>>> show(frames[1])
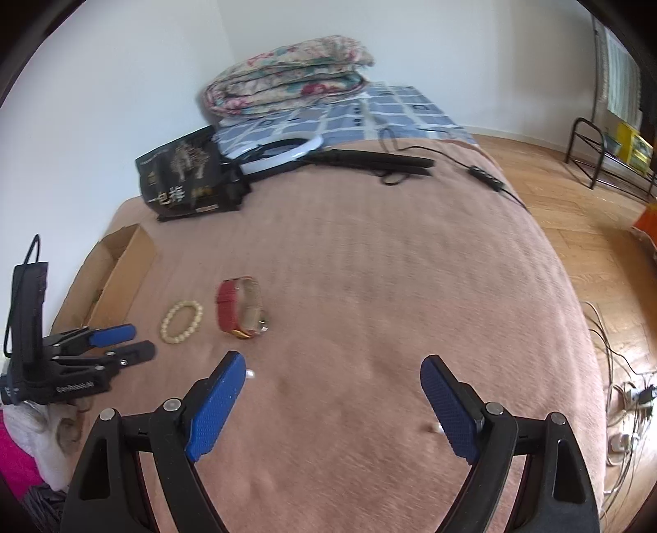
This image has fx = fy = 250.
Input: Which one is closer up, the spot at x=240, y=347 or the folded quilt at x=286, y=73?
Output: The spot at x=240, y=347
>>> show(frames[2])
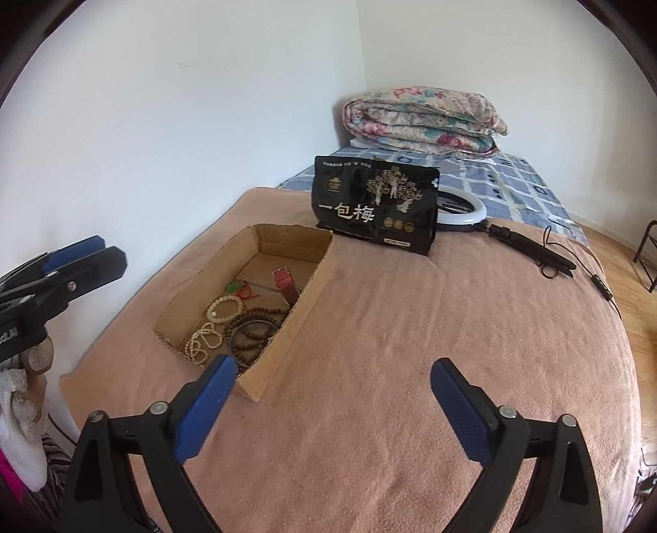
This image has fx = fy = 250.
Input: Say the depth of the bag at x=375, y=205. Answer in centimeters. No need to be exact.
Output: About 42 centimeters
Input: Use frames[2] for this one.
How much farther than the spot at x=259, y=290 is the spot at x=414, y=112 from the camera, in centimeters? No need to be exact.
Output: About 49 centimeters
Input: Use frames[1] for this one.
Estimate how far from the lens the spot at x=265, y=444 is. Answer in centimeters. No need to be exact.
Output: About 17 centimeters
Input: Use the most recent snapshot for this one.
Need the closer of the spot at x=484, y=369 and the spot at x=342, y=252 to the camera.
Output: The spot at x=484, y=369
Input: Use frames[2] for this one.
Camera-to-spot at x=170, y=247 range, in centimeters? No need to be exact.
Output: About 51 centimeters
